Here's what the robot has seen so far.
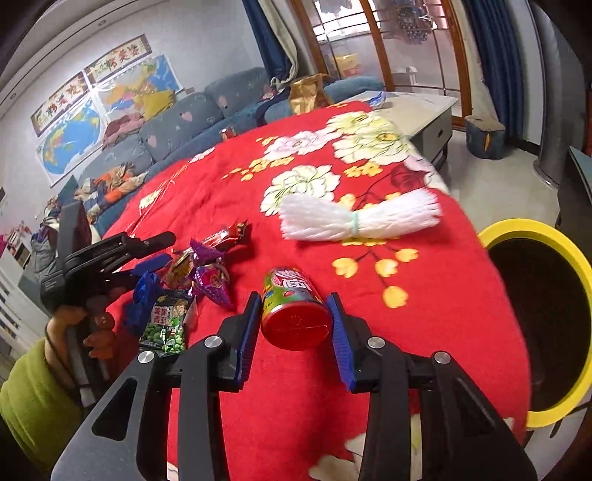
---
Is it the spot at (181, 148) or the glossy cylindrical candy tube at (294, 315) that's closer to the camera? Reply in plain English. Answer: The glossy cylindrical candy tube at (294, 315) is closer to the camera.
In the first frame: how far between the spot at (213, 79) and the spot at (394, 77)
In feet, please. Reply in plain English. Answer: ~7.3 feet
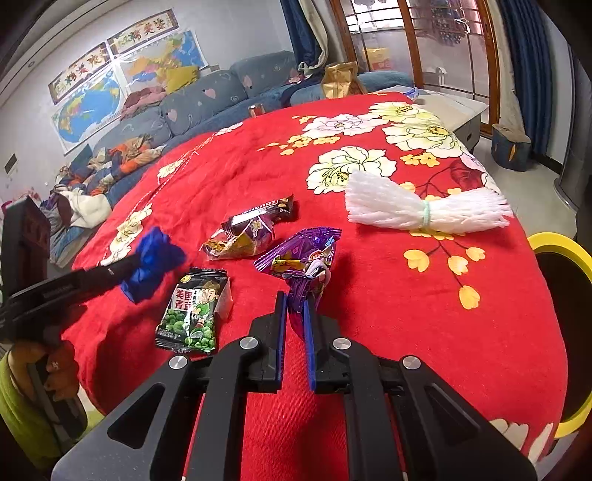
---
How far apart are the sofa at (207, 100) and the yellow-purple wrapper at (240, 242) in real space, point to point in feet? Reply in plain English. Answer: Roughly 8.3 feet.
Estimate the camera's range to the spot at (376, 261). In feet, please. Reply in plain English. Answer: It's 0.5 feet away.
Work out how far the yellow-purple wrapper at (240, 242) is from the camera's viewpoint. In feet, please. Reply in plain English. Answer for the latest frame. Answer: Roughly 0.7 feet from the viewpoint.
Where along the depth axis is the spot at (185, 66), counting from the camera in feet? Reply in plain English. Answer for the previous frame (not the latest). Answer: I'd estimate 6.5 feet.
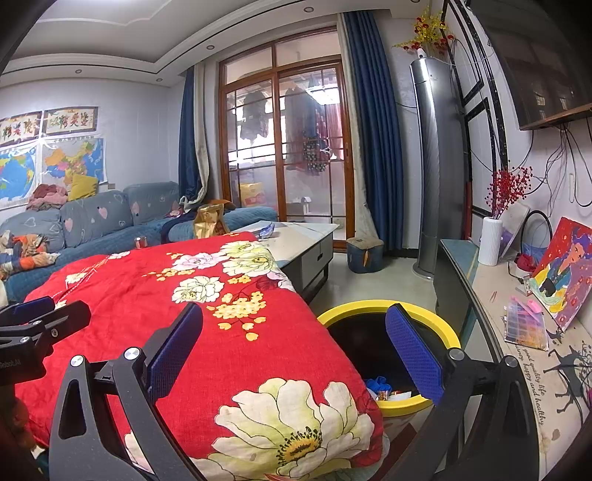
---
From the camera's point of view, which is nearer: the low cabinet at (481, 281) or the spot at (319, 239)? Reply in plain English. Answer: Pretty sure it's the low cabinet at (481, 281).
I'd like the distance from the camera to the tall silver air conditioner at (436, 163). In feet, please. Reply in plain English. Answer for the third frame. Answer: Around 4.5 feet.
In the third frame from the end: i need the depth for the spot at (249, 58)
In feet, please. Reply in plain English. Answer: 8.0 feet or so.
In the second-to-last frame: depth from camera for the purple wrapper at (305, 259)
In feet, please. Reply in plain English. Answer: I'd estimate 0.5 feet.
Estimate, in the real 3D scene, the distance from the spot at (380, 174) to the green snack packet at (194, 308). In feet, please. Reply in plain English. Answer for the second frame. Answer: The distance is about 0.8 feet.
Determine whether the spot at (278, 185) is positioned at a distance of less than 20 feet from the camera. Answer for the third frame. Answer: Yep
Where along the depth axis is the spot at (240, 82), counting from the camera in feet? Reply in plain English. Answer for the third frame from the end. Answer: 7.4 feet, roughly.
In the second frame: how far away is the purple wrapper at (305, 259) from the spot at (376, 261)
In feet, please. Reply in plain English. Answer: 0.2 feet
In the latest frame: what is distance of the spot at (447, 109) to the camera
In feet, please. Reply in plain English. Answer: Roughly 4.0 feet.
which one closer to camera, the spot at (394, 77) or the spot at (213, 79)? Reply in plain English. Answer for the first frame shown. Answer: The spot at (394, 77).
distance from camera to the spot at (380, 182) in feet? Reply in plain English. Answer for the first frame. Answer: Roughly 0.8 feet.
